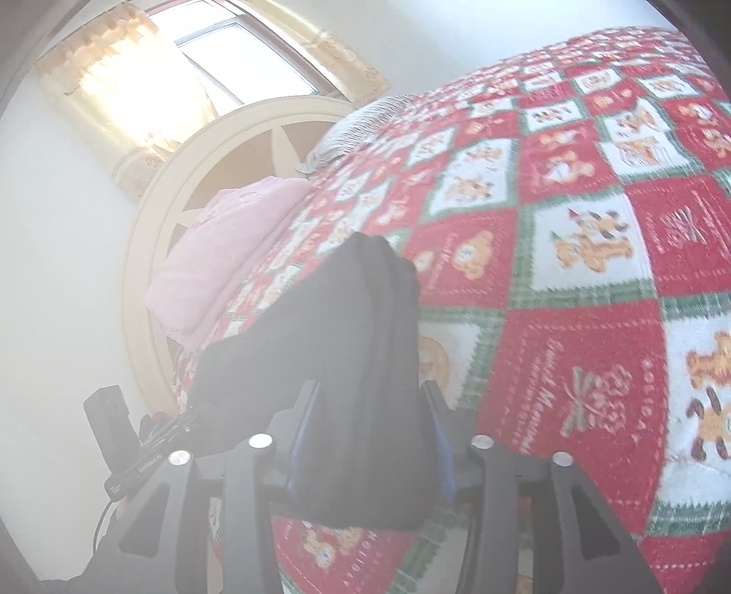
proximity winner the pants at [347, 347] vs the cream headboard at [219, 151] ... the pants
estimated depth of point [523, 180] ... 18.1 centimeters
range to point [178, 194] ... 82.5 centimeters
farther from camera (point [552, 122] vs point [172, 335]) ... point [172, 335]
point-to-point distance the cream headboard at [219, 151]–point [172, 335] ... 80.1 centimeters
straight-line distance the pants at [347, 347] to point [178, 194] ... 110.7 centimeters
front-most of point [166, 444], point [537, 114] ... point [166, 444]
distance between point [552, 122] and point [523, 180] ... 13.2 centimeters
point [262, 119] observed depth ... 100.7 centimeters
